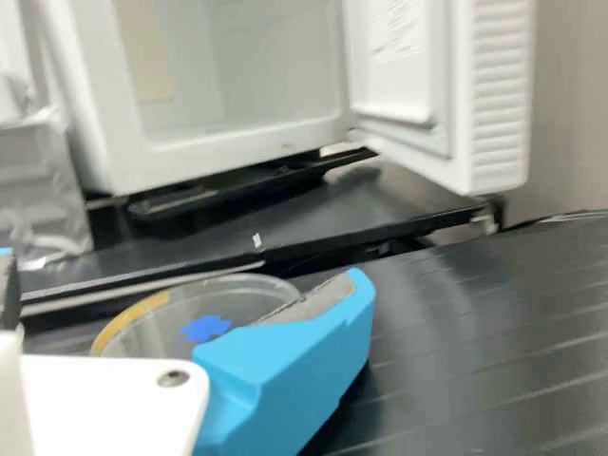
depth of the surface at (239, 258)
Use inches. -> 12.3in.
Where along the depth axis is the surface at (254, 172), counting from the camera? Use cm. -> 48.8cm.
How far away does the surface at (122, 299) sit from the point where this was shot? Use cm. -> 30.2cm.
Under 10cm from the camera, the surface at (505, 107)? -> No.
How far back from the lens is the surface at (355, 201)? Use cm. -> 40.7cm.
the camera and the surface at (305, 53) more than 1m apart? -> No.
